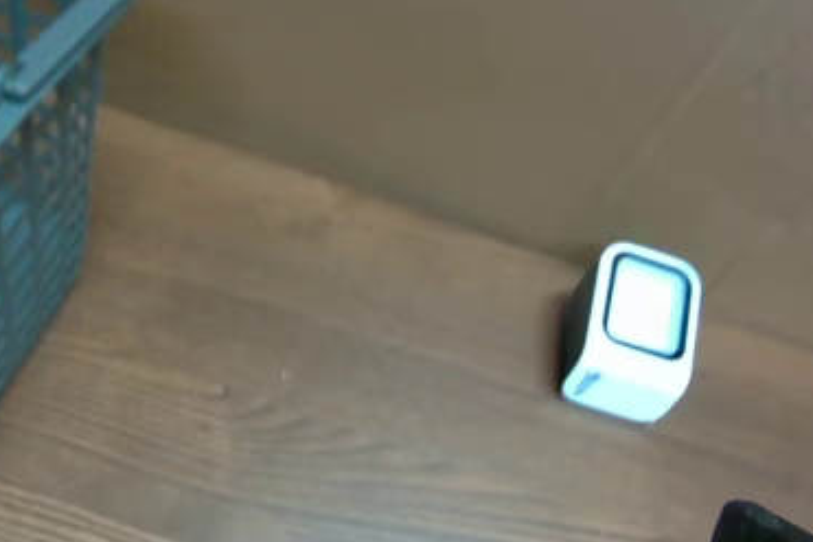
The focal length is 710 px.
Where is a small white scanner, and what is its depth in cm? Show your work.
Pixel: (634, 306)
Edge pixels: (611, 412), (652, 248)
Size in the image = √((652 − 611)² + (412 − 248)²) = 169 px
Actual size ≈ 14.1 cm
Distance from the camera = focal length × actual size / size in the image = 710 × 14.1 / 169 = 59.2 cm
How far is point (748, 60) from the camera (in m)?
0.518
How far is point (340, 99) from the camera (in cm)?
64.2
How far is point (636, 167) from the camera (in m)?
0.609
